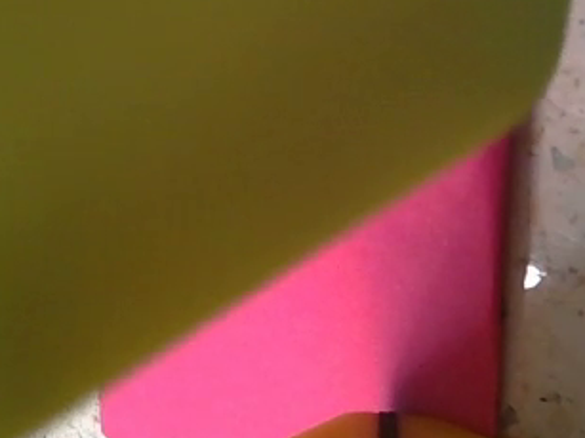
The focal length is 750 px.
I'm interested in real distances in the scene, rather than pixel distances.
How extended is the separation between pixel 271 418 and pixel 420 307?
40 millimetres

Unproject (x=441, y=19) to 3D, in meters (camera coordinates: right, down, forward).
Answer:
(0.007, -0.009, 0.033)

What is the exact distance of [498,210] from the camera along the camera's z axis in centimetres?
7.4

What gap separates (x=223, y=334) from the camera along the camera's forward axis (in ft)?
0.394

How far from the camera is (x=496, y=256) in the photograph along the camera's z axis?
0.248 ft

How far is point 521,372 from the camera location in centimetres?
7.8

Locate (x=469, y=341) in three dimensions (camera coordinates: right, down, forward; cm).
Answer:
(2.0, 1.4, 8.1)

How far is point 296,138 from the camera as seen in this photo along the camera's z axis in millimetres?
31

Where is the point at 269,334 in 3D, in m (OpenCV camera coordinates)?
(-0.003, 0.017, 0.110)

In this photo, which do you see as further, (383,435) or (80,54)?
(383,435)

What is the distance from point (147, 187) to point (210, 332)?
0.098 metres

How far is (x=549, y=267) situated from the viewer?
73 millimetres

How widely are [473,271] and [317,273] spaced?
0.086ft

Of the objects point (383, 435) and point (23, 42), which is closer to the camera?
point (23, 42)

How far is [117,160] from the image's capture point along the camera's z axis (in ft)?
0.086

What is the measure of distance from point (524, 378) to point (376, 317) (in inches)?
0.81

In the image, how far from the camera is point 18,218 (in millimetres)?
25

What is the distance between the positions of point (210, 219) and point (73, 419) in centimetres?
16.3

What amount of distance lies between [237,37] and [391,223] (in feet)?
0.199

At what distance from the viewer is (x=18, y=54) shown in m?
0.023

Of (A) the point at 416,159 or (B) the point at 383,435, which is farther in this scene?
(B) the point at 383,435
